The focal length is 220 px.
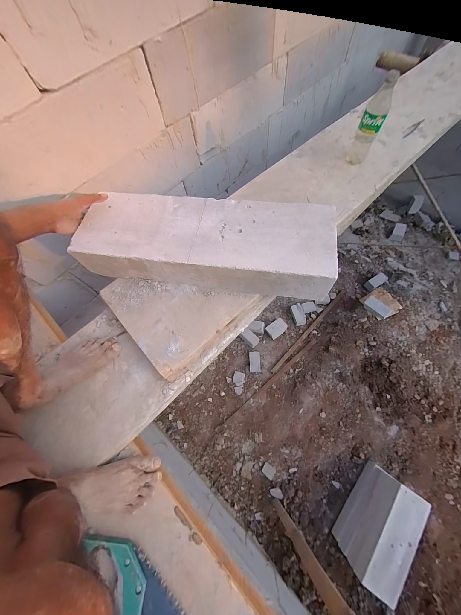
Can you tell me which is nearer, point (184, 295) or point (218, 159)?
point (184, 295)

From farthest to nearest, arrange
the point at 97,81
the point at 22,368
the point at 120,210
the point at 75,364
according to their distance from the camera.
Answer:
the point at 97,81 > the point at 120,210 > the point at 75,364 > the point at 22,368

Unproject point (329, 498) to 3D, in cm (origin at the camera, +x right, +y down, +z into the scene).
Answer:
(76.6, 148.5, 172.3)

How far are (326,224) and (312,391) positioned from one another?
181.4 cm

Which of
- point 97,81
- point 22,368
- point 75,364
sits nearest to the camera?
point 22,368

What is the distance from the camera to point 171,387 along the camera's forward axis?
1.654ft

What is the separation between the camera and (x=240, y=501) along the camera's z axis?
185.9 cm

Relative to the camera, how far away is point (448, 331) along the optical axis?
75.41 inches

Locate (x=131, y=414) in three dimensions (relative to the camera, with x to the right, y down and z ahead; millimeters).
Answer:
(-218, 234, 487)

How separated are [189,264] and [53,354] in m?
0.429

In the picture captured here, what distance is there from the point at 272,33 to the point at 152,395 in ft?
6.263

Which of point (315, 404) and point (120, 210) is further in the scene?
point (315, 404)

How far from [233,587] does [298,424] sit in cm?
167.6

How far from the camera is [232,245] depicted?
19.28 inches

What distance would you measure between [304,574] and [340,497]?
1.770 ft

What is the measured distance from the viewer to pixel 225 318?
514mm

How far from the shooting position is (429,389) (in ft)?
5.937

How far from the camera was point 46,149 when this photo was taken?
0.613 metres

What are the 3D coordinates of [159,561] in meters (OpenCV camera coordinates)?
(-0.133, 0.472, 0.412)

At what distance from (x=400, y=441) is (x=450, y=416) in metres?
0.469

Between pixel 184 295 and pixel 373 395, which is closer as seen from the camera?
pixel 184 295

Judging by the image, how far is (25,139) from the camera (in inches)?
22.76

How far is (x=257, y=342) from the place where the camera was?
2.306 meters
